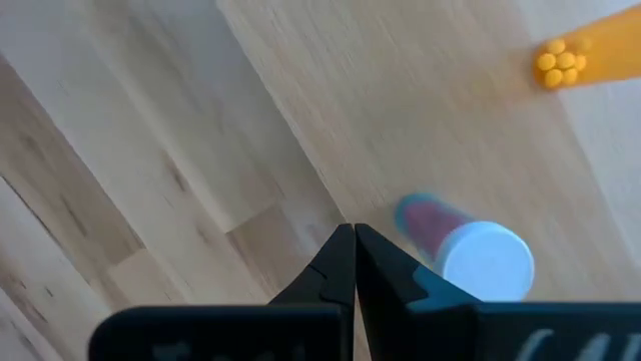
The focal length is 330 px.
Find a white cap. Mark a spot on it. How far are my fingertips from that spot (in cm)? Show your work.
Where the fingertips would meet: pixel (358, 236), depth ≈ 10.9 cm
White cap: pixel (484, 262), depth ≈ 8.7 cm
Forward = object depth − fingertip depth = 8.7 − 10.9 = -2.2 cm
Right of the fingertips ≈ 3.2 cm
Down from the fingertips ≈ 0.3 cm
Straight-line distance = √(forward² + right² + down²) = √((-2.2)² + 3.2² + 0.3²) = 3.9 cm
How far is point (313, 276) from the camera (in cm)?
6.8
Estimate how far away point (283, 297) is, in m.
0.060
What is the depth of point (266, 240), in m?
0.198
